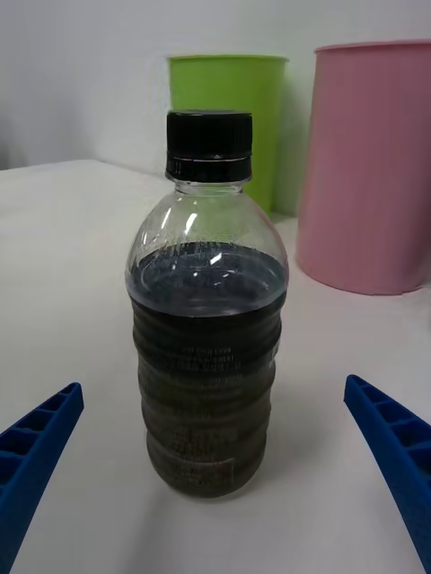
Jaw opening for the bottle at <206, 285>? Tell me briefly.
About 0.060 m.

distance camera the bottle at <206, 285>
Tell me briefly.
The depth is 0.125 m.

